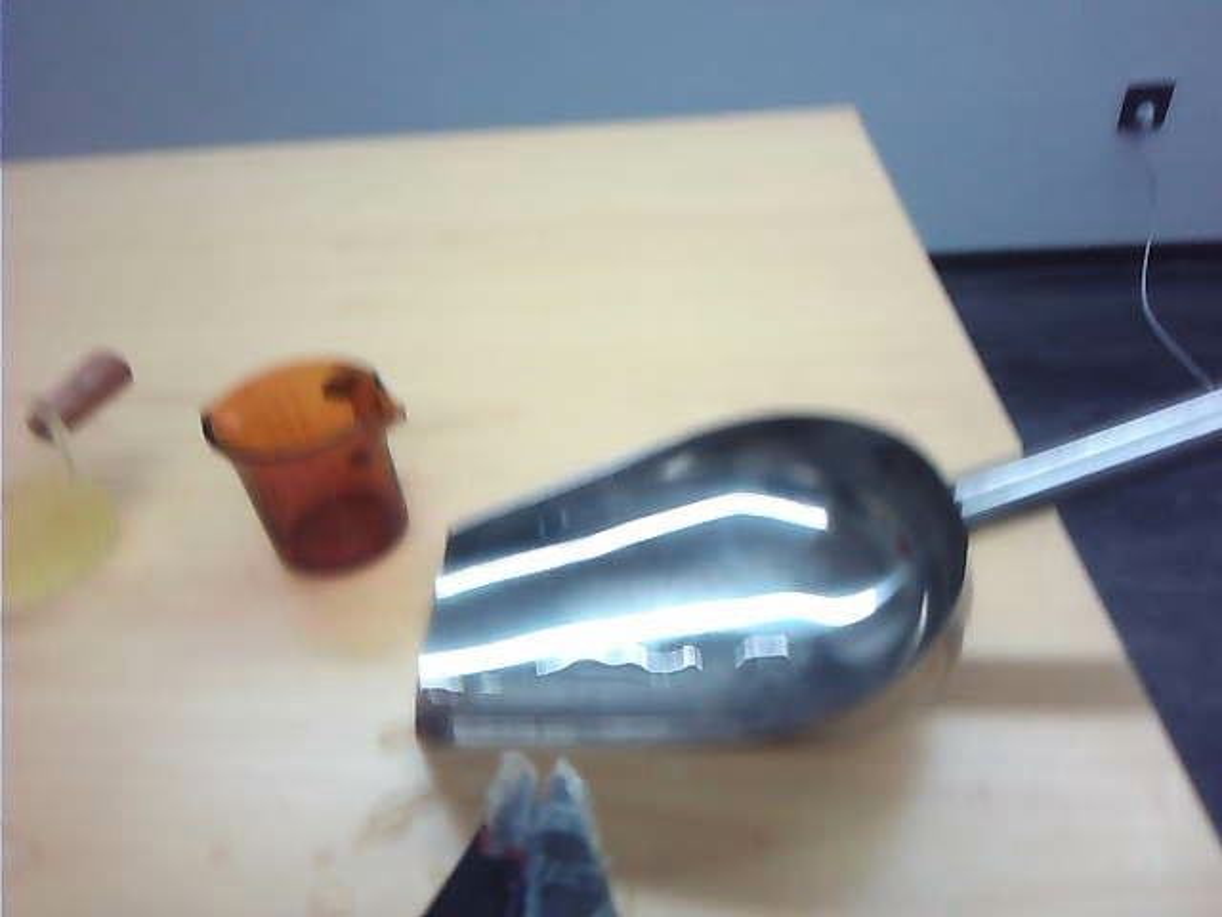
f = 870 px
**The measuring cup at pixel (316, 526) width (centimeters)?**
Approx. 5.8 centimeters

**What's the z-distance of the measuring cup at pixel (316, 526) from the camera (centimeters)?**
Approx. 30.0 centimeters

